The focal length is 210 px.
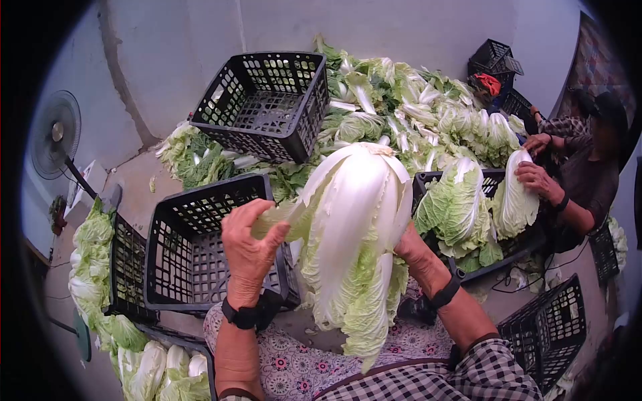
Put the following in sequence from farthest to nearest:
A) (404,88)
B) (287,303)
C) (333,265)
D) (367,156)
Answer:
(404,88) > (287,303) > (333,265) > (367,156)

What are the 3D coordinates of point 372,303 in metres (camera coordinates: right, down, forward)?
(0.038, 0.110, 0.206)

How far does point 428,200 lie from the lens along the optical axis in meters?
0.441

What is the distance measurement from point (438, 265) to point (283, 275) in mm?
311

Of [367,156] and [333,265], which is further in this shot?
[333,265]

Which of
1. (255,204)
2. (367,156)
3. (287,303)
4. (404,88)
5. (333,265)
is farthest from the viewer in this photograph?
(404,88)

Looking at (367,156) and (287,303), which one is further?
(287,303)

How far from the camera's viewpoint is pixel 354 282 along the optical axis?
0.226 metres

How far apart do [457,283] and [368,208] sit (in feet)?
0.678

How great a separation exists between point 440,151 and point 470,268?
25.52 inches

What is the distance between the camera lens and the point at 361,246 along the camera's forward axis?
20.5 cm

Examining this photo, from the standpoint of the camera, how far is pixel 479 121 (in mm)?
901

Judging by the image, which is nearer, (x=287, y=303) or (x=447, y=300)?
(x=447, y=300)

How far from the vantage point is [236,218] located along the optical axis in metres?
0.237

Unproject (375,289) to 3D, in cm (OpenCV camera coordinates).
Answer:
(4.0, 9.0, 20.5)

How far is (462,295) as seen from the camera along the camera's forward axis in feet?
0.835

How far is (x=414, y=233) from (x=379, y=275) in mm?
95

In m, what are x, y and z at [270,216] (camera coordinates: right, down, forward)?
(-0.087, 0.015, 0.252)

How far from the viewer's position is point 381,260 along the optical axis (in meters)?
0.201

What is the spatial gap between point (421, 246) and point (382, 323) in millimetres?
112

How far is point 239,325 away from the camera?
0.220m

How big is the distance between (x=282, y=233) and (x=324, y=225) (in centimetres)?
6.2

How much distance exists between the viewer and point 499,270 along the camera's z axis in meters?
0.649
